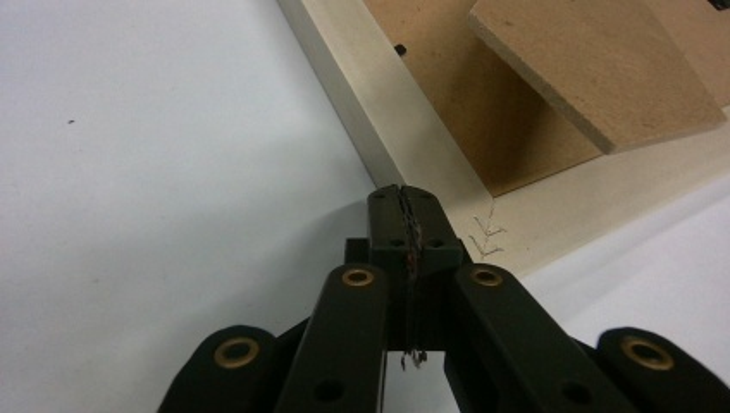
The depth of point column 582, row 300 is 0.13 m.
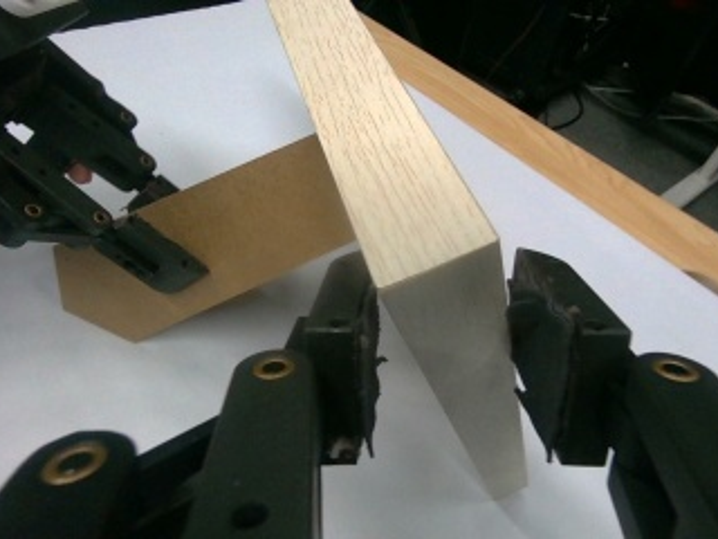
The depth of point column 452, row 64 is 1.47 m.
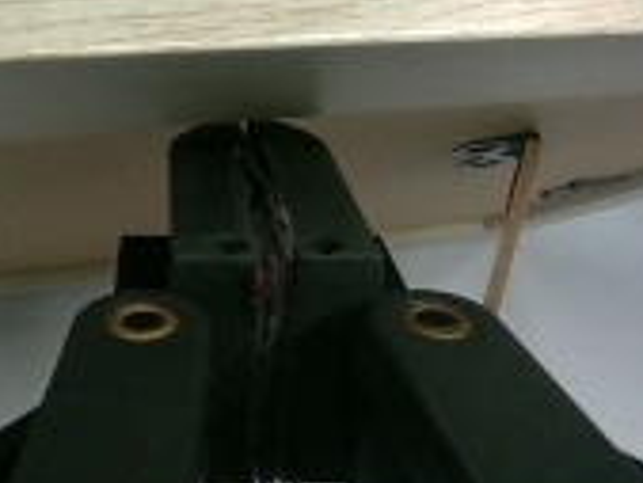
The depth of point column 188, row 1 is 0.07 m.
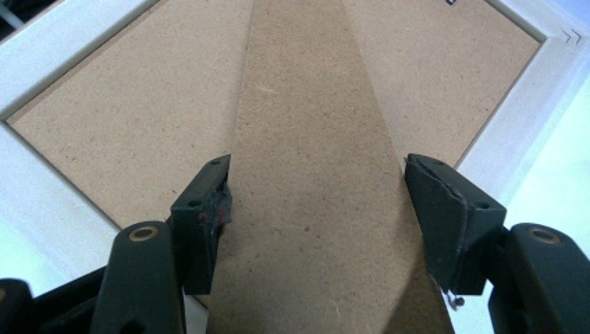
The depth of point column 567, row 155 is 0.15 m.
